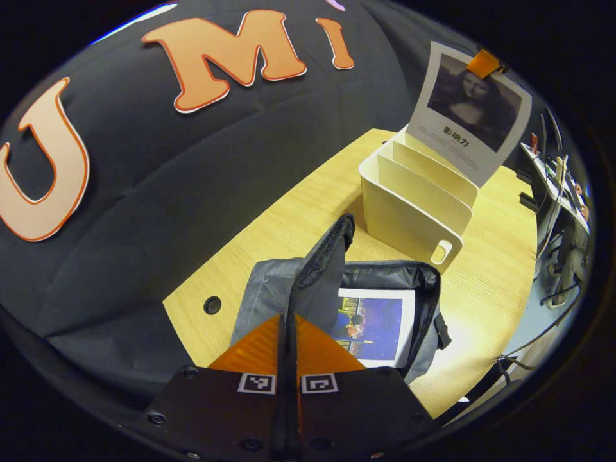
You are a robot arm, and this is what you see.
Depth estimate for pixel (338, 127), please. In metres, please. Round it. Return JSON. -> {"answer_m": 0.65}
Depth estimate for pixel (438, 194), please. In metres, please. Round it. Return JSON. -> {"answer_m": 0.35}
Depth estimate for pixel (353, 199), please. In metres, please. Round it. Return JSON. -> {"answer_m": 0.57}
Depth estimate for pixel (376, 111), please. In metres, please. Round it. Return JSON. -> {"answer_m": 0.76}
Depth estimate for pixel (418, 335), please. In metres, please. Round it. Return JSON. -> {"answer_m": 0.28}
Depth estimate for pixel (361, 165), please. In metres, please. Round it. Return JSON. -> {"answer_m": 0.37}
